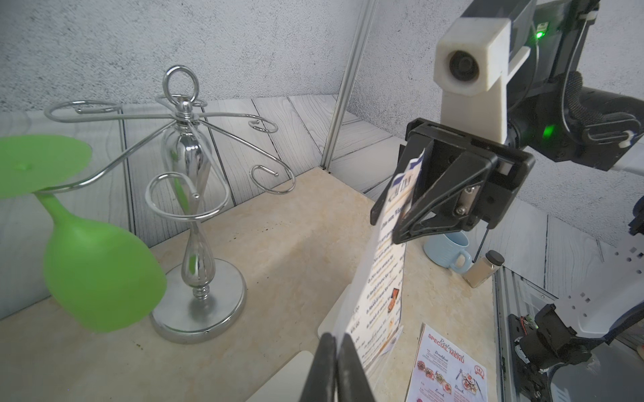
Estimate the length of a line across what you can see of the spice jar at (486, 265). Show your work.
True size ≈ 11.1 cm
Edges: (468, 283), (499, 253)
Size in the image = √((499 - 468)² + (283 - 253)²) = 43 px
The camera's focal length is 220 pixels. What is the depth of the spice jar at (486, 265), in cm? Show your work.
Distance = focal length · true size / size in the image = 220 · 11.1 / 43 = 56.8 cm
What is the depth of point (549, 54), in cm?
17.2
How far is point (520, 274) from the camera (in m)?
0.729
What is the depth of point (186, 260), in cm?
32.9
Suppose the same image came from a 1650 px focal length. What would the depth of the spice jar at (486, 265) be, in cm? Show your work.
Distance = focal length · true size / size in the image = 1650 · 11.1 / 43 = 425.9 cm
